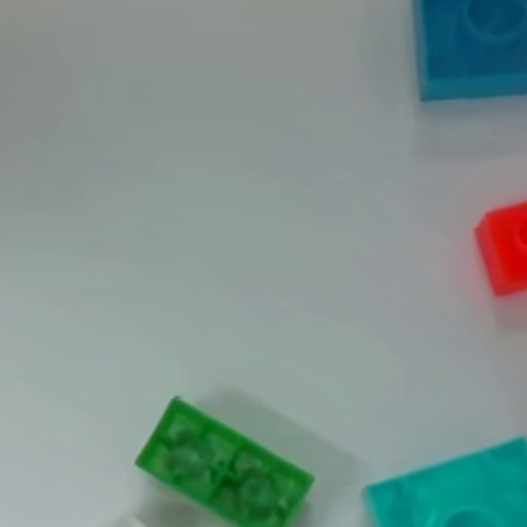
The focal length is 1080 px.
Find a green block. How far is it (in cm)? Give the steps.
Position in the image: (227, 470)
Opposite edges: (155, 429), (297, 514)
Size in the image = √((297 - 155)² + (514 - 429)²) = 165 px
Physical size ≈ 3.2 cm
Depth = focal length · physical size / size in the image = 1080 · 3.2 / 165 = 20.9 cm
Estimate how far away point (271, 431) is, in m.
0.217
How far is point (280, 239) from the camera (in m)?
0.225
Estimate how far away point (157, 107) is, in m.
0.233
